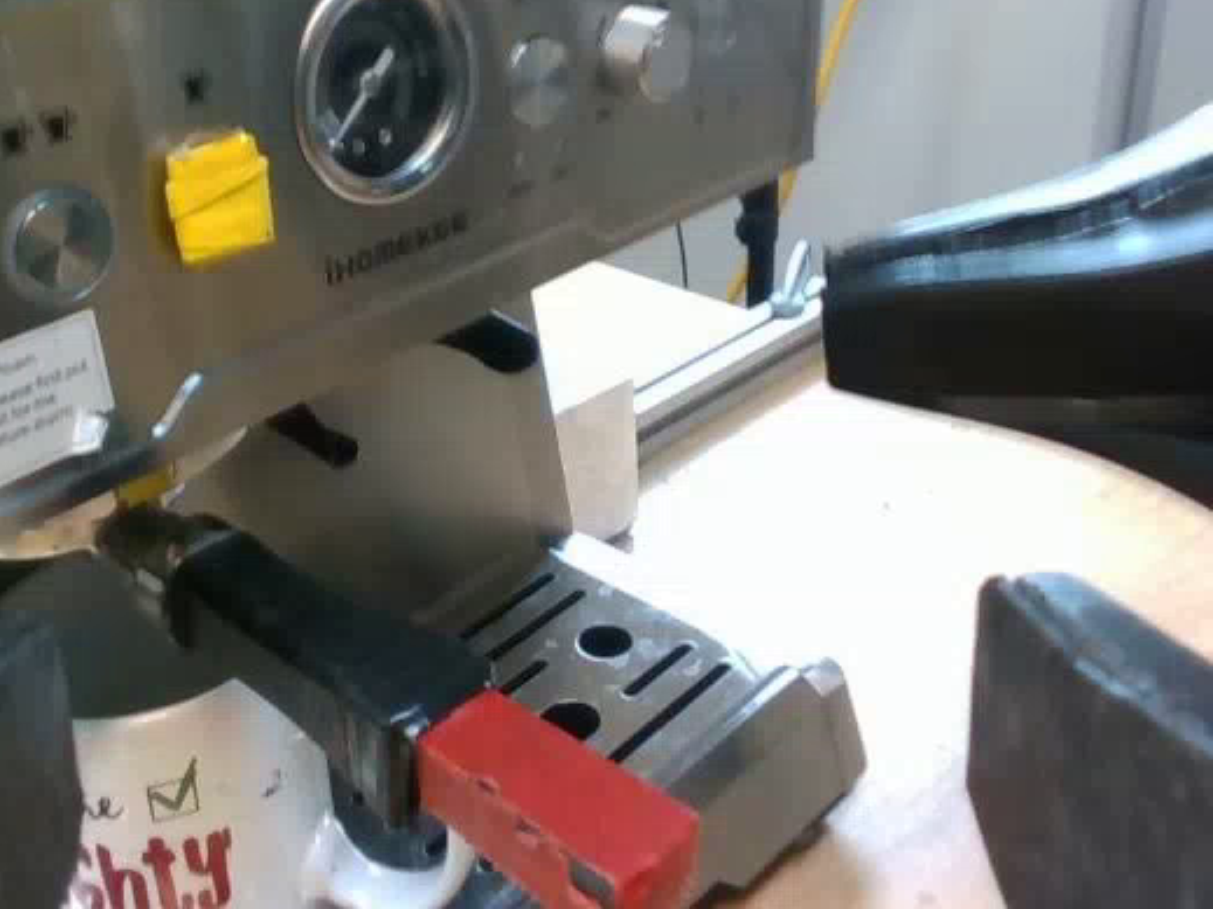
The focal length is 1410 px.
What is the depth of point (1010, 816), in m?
0.112
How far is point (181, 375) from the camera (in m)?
0.266
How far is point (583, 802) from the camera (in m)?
0.226
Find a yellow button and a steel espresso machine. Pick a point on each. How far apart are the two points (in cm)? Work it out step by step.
Yellow button: at (218, 195), depth ≈ 25.7 cm
Steel espresso machine: at (171, 136), depth ≈ 24.9 cm
Gap across the image ≈ 1.1 cm
Depth gap = 25.7 − 24.9 = 0.8 cm
Total distance = √(gap across the image² + depth gap²) = √(1.1² + 0.8²) = 1.4 cm
